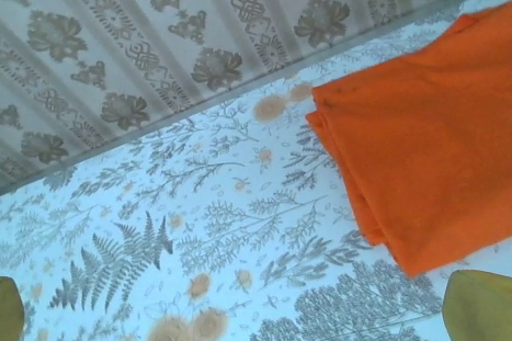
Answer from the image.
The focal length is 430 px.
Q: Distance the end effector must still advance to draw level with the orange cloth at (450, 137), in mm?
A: The orange cloth at (450, 137) is 248 mm ahead.
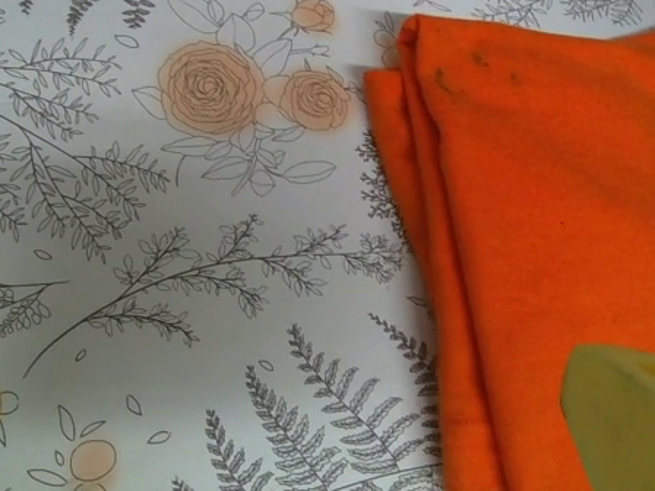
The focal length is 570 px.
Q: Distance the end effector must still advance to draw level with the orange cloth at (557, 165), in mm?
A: The orange cloth at (557, 165) is 125 mm ahead.
